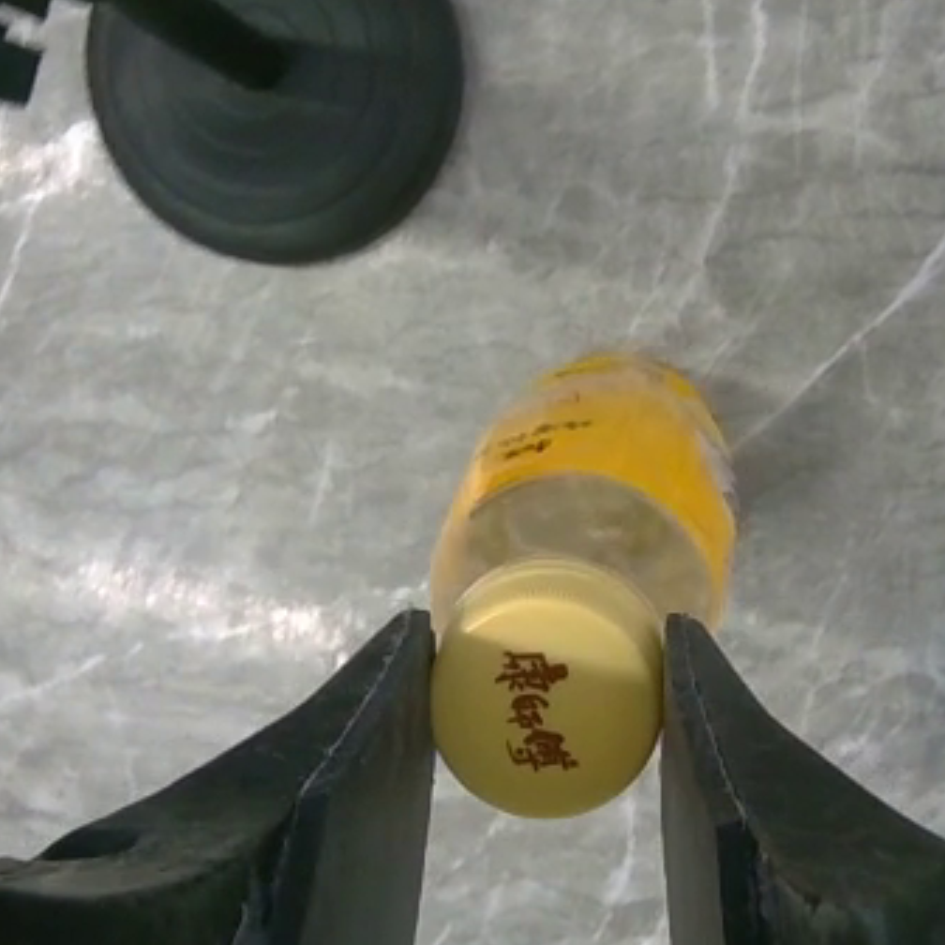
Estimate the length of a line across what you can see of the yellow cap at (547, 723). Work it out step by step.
Physical span ~ 3.3 cm
Endpoints: (547, 561), (547, 817)
Apparent span = 817 - 561 = 256 px
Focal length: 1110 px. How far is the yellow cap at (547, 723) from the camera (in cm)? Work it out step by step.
Depth = focal length * physical span / apparent span = 1110 * 3.3 / 256 = 14.3 cm
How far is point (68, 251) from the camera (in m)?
0.355
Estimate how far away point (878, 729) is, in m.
0.356
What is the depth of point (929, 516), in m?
0.344
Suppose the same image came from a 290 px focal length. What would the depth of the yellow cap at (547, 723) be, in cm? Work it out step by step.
Depth = focal length * physical span / apparent span = 290 * 3.3 / 256 = 3.7 cm
